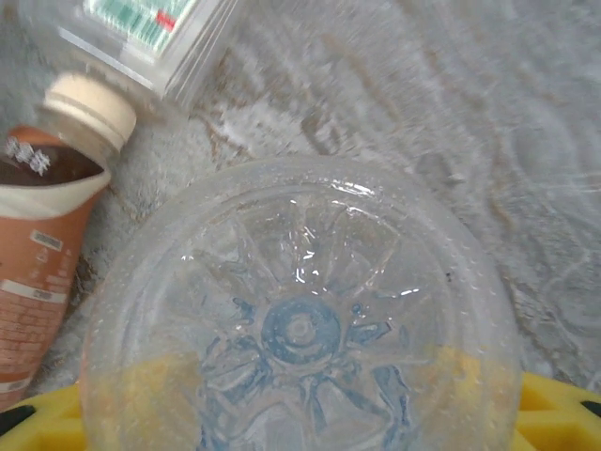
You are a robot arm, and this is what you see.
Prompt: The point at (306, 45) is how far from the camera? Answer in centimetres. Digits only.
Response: 19.9

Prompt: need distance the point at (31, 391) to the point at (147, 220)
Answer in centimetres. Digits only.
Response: 9.1

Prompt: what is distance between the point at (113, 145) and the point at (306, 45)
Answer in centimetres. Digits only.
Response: 11.6

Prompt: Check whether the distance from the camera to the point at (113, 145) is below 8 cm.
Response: Nope.

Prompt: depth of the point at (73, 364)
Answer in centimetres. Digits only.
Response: 16.7

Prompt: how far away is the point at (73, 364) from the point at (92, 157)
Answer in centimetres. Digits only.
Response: 9.7

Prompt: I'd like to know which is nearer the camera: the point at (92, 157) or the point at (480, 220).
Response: point at (92, 157)

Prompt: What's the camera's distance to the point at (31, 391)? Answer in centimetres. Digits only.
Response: 16.2

